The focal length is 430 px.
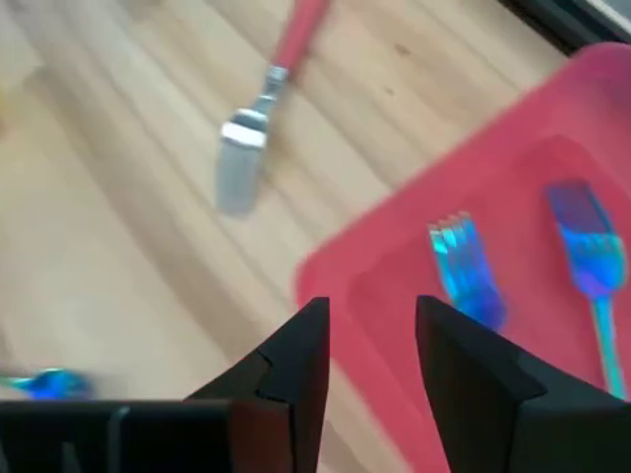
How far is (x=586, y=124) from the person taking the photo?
0.742 ft

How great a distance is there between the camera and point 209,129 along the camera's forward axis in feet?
0.944

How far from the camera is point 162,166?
11.43 inches

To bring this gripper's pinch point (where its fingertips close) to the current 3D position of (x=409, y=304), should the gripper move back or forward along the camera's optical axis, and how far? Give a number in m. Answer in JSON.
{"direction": "forward", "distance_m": 0.131}

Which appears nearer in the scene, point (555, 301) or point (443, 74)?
point (555, 301)

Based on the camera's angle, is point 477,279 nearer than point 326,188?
Yes

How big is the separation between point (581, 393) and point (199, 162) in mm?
264

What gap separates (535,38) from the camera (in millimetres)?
251

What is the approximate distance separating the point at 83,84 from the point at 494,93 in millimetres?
285

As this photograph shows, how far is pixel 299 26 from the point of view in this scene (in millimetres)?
278

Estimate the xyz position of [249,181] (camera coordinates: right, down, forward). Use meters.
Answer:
(-0.040, -0.033, 0.265)

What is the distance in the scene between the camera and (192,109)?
0.293 meters

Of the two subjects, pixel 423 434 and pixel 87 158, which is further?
pixel 87 158

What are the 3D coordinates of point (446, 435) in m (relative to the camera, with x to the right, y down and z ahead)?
(0.026, 0.040, 0.083)

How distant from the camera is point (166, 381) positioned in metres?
0.262

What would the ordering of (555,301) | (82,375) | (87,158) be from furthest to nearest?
1. (87,158)
2. (82,375)
3. (555,301)

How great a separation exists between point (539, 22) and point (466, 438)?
0.868ft

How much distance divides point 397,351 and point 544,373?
0.582 ft

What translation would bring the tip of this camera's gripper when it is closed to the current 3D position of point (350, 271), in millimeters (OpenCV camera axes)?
(4, 1, 141)

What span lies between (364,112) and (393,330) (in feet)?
0.442

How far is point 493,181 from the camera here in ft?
0.789

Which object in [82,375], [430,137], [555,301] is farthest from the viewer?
[82,375]

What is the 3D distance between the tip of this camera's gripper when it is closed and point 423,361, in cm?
1.8

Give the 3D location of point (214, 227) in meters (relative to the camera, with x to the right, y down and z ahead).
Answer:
(-0.063, -0.005, 0.274)

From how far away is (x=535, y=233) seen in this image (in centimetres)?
23.1

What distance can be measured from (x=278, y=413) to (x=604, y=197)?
0.242 metres

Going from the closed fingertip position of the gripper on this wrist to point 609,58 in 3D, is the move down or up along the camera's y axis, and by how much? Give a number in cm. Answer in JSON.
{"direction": "up", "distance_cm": 9.7}
